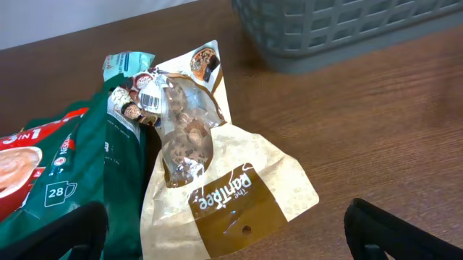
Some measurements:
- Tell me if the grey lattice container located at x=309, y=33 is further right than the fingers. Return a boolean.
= true
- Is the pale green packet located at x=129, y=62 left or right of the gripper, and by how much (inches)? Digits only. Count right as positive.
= -5.8
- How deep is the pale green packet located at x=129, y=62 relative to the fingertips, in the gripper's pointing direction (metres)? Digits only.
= 0.269
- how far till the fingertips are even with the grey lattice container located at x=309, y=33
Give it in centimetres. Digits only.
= 21.9
